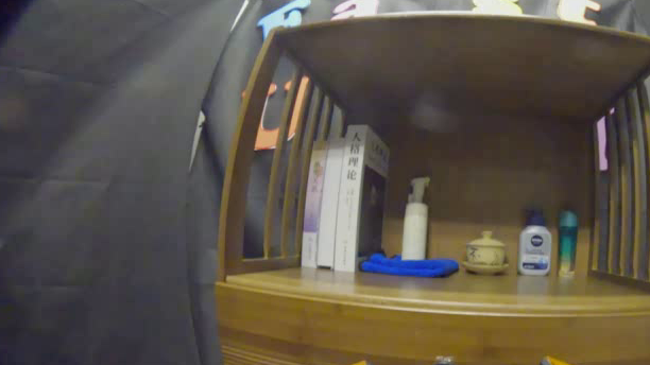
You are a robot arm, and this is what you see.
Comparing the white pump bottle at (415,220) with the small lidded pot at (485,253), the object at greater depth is the white pump bottle.
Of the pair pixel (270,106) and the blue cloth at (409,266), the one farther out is pixel (270,106).
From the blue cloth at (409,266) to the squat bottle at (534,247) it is 25 centimetres.
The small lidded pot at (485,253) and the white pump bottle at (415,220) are 15 centimetres apart.
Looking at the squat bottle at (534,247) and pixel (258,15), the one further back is pixel (258,15).
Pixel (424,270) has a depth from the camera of 49 centimetres.
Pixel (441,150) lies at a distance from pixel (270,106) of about 79 centimetres.
